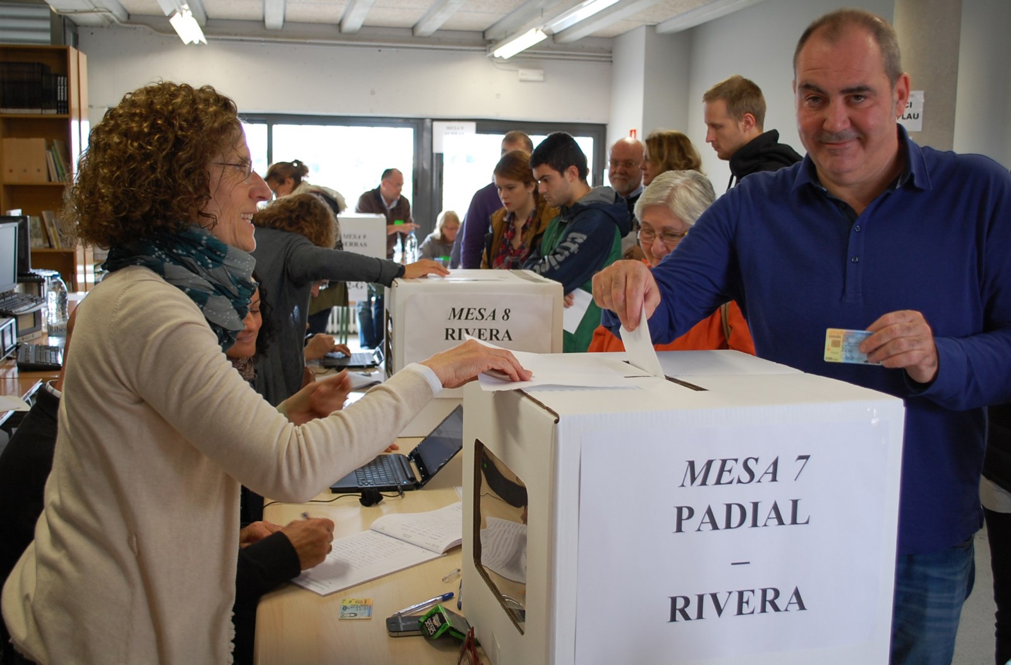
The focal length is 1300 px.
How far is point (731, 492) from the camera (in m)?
1.440
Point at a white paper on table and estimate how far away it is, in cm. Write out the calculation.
Pixel: (557, 372)
Edge pixels: (480, 374), (626, 376)
Apparent size = sqrt((626 - 480)^2 + (376 - 374)^2) = 146 px
Real size: about 17.7 cm
Distance from the camera = focal length * real size / apparent size = 1300 * 17.7 / 146 = 157.6 cm
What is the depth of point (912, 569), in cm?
171.9
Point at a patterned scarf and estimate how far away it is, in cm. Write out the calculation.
Pixel: (197, 274)
Edge pixels: (116, 245), (248, 304)
Apparent size = sqrt((248 - 116)^2 + (304 - 245)^2) = 145 px
Real size: about 19.3 cm
Distance from the camera = focal length * real size / apparent size = 1300 * 19.3 / 145 = 173.0 cm
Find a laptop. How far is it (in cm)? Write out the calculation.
Pixel: (407, 463)
Edge pixels: (335, 493), (462, 434)
Apparent size = sqrt((462 - 335)^2 + (493 - 434)^2) = 140 px
Real size: about 26.6 cm
Distance from the camera = focal length * real size / apparent size = 1300 * 26.6 / 140 = 247.0 cm
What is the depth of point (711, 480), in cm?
143.3
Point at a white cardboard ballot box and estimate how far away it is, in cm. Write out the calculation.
Pixel: (682, 518)
Edge pixels: (466, 523), (897, 511)
Apparent size = sqrt((897 - 466)^2 + (523 - 511)^2) = 431 px
Real size: about 48.3 cm
Distance from the camera = focal length * real size / apparent size = 1300 * 48.3 / 431 = 145.7 cm
